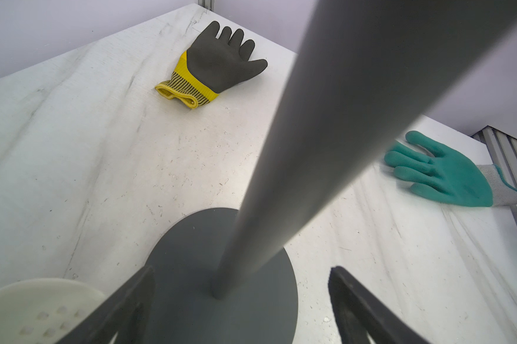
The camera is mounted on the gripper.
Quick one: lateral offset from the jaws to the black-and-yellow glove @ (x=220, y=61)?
0.039 meters to the left or so.
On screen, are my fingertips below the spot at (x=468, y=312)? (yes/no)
No.
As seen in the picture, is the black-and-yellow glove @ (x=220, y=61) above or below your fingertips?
In the picture, the black-and-yellow glove @ (x=220, y=61) is above the fingertips.
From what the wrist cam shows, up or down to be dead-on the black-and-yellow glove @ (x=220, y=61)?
Move the hand up.
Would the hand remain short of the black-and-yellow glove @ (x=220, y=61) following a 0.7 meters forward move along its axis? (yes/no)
No
